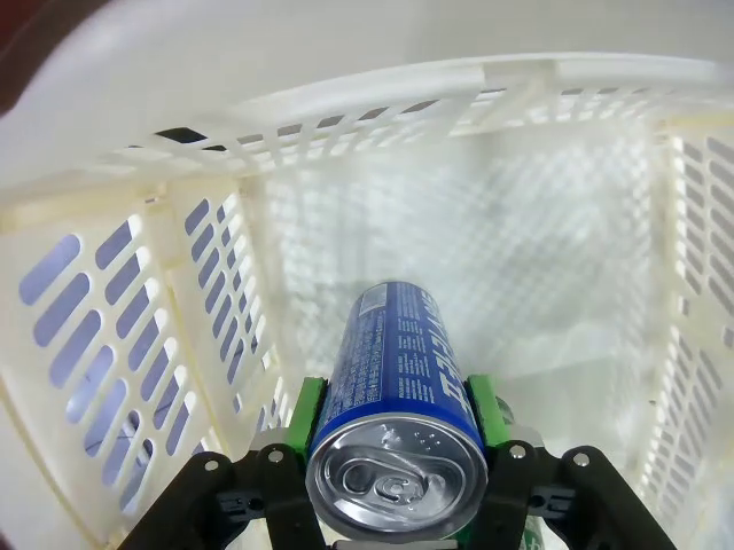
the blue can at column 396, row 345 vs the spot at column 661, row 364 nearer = the blue can at column 396, row 345
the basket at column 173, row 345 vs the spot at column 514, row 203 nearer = the basket at column 173, row 345
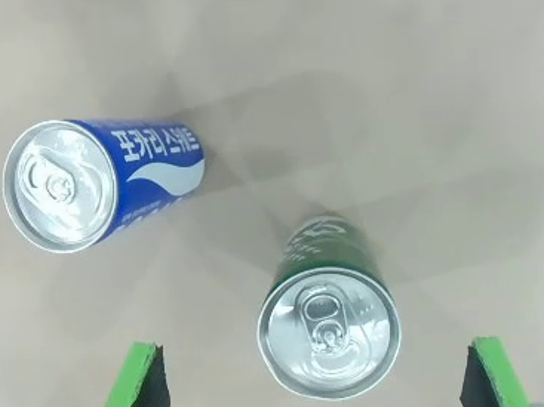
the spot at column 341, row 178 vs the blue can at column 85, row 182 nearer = the blue can at column 85, row 182
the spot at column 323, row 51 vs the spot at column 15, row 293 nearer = the spot at column 323, row 51
